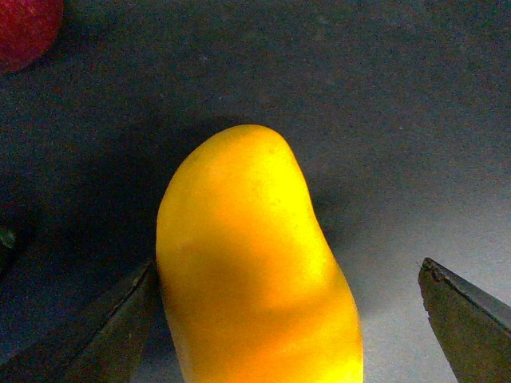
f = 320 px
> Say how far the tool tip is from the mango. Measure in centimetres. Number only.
1.9
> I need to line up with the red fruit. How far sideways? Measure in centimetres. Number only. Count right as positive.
-9.8
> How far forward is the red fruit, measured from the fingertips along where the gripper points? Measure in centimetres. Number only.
6.4
